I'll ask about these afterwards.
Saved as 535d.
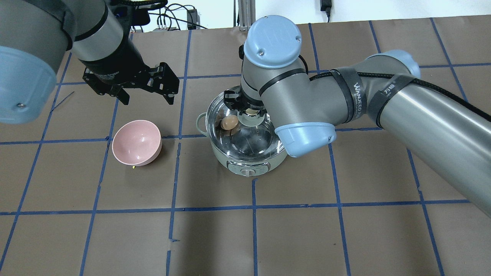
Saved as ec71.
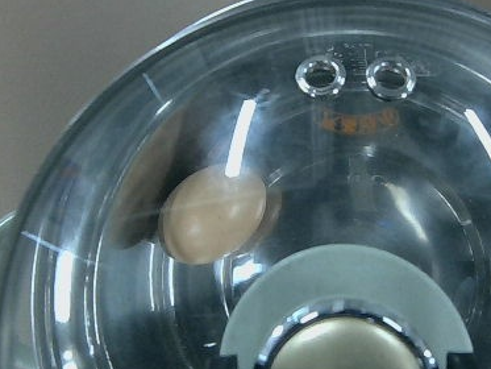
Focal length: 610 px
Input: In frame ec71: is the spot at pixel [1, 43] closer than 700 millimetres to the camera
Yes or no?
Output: yes
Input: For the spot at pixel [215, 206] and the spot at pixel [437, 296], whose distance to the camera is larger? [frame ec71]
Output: the spot at pixel [215, 206]
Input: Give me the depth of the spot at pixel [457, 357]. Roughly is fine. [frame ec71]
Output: around 142 millimetres
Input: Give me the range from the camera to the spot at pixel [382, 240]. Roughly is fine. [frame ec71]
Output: around 314 millimetres
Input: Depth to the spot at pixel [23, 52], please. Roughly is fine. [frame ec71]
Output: around 406 millimetres
